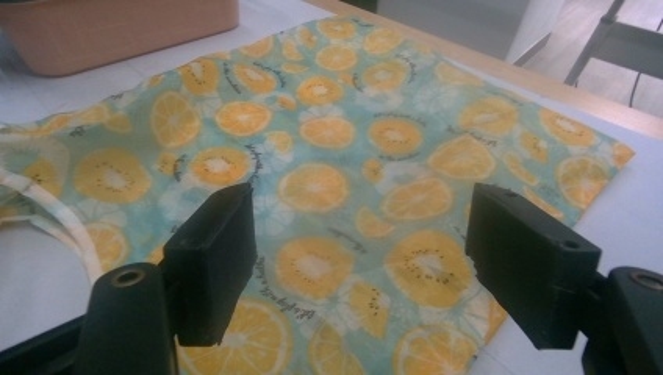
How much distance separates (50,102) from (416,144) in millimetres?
339

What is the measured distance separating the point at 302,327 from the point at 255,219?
0.084m

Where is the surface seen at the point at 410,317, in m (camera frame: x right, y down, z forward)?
(0.040, 0.066, 0.170)

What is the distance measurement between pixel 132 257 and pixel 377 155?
0.611ft

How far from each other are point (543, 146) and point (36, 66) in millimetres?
474

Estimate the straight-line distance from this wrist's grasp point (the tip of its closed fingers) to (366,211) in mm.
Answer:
123

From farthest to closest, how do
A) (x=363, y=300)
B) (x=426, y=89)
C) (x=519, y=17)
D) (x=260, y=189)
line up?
(x=519, y=17) > (x=426, y=89) > (x=260, y=189) > (x=363, y=300)

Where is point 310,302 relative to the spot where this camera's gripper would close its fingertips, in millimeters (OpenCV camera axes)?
(-20, 54, 67)

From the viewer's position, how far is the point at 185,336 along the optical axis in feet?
0.235

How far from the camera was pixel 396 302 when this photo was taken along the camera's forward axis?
174 millimetres

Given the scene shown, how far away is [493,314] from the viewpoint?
0.588 feet

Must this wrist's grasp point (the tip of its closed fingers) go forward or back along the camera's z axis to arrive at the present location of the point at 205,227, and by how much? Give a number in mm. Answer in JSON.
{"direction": "back", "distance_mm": 36}

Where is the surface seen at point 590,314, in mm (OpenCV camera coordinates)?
(51, 25, 66)

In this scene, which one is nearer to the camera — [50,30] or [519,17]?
[50,30]

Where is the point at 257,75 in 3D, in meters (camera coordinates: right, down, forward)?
(-0.075, -0.114, 0.346)

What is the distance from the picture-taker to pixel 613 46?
4.284 ft

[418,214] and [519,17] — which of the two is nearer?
[418,214]

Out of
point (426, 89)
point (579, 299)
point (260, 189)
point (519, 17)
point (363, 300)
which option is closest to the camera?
point (579, 299)

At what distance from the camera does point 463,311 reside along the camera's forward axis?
0.573 feet

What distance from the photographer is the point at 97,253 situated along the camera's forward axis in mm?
201

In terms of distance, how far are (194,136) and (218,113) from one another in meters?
0.036

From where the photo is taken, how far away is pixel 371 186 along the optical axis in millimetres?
251

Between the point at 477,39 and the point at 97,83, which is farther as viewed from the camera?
the point at 477,39

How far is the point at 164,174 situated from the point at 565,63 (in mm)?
2210

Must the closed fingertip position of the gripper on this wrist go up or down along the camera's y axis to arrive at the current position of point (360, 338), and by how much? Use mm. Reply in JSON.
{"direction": "down", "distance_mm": 65}

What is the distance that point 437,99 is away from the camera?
0.314 m

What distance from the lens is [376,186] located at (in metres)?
0.252
